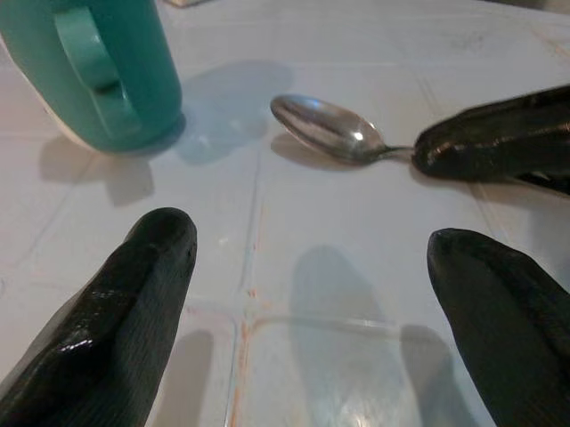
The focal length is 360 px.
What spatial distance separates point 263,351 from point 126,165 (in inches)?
5.70

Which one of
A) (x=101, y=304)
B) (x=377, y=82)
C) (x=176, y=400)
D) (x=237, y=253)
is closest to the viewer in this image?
(x=101, y=304)

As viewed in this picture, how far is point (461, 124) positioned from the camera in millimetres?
162

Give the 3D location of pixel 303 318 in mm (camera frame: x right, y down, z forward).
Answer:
(6, 40, 132)

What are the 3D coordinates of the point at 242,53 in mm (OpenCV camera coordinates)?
(-38, -136, 310)

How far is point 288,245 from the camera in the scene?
0.157 meters

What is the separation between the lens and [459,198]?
0.537 ft

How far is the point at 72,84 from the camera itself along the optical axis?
169mm

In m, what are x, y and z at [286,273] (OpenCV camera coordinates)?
(0.000, 0.026, 0.147)

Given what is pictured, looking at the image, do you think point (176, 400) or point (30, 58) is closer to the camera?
point (176, 400)

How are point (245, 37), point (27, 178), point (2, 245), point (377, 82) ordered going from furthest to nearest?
point (245, 37) → point (377, 82) → point (27, 178) → point (2, 245)

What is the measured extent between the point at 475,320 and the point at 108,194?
0.185 m

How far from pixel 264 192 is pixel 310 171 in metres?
0.027

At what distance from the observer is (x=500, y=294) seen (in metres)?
0.070

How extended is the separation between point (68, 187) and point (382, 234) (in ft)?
0.575

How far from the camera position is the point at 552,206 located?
15.5 centimetres

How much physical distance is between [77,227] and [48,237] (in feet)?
0.047

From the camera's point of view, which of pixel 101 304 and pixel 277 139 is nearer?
pixel 101 304

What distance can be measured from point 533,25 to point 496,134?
210mm

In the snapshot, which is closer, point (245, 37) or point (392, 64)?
point (392, 64)

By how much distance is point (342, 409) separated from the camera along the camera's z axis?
11.0 cm

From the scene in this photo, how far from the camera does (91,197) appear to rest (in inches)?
7.72

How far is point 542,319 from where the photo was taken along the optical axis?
0.199ft
